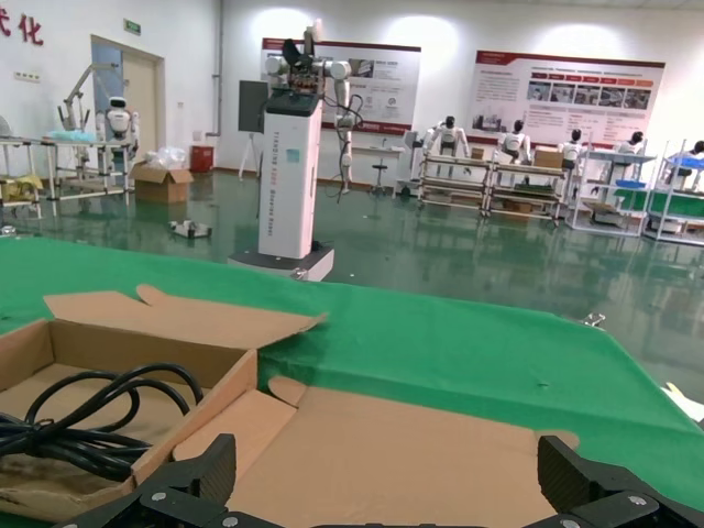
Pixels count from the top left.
- When you look at this photo, can you tell me which of the two, the point at (601, 96) or the point at (625, 329), is positioned farther away from the camera that took it?
- the point at (601, 96)
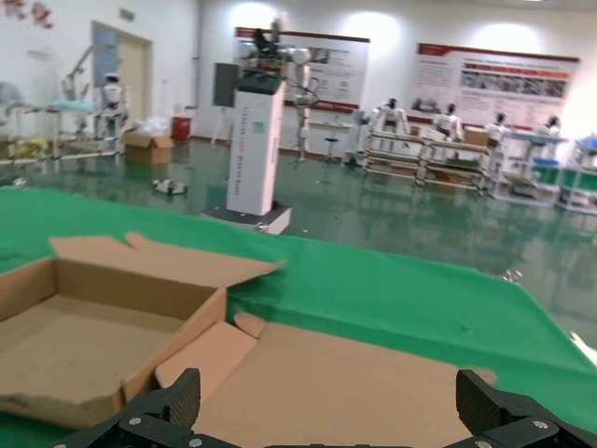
- When you look at this photo, can you tell me which of the two, the point at (148, 368) or the point at (88, 34), is positioned farther away from the camera that took it?
- the point at (88, 34)
